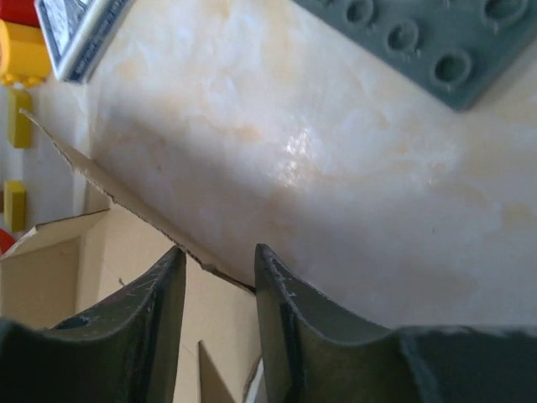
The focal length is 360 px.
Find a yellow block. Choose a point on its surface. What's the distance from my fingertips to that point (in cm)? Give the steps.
Where the fingertips would meet: pixel (220, 254), depth ≈ 14.9 cm
Yellow block: pixel (13, 189), depth ≈ 36.2 cm
Ahead = object depth − fingertip depth = 36.2 − 14.9 = 21.3 cm
Right of the fingertips ≈ -21.3 cm
Down from the fingertips ≈ -3.5 cm
Total distance = √(ahead² + right² + down²) = √(21.3² + (-21.3)² + (-3.5)²) = 30.3 cm
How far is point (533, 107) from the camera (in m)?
0.09
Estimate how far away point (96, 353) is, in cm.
4.9
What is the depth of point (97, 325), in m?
0.07
